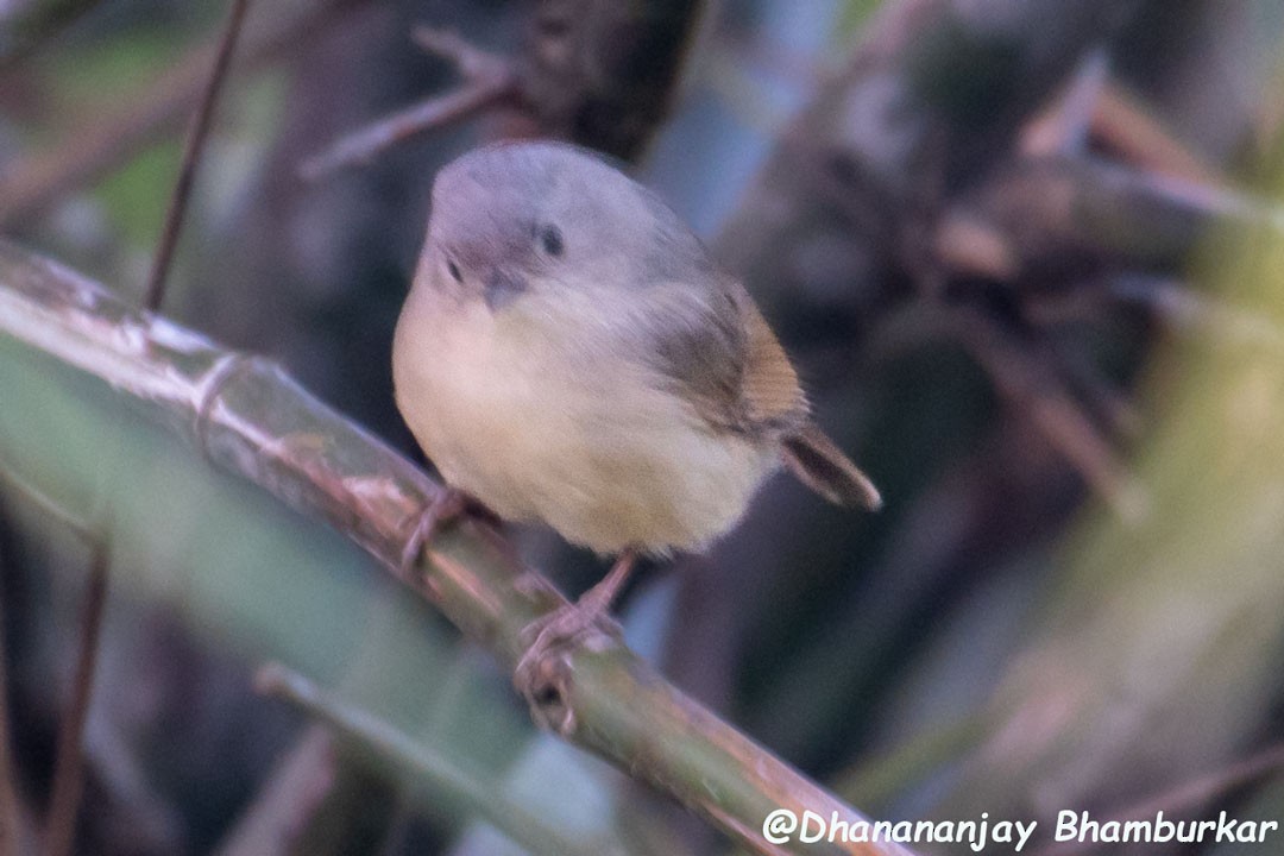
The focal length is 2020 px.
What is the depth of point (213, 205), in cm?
38.4
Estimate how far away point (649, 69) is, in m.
0.301
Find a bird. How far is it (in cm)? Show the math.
Position in the image: (596, 365)
Opposite edges: (434, 180), (738, 518)
Apparent size = sqrt((738 - 434)^2 + (518 - 180)^2) = 455 px
Physical size ≈ 6.2 cm
Depth = focal length * physical size / apparent size = 2020 * 6.2 / 455 = 27.5 cm
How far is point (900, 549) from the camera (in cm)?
37.0
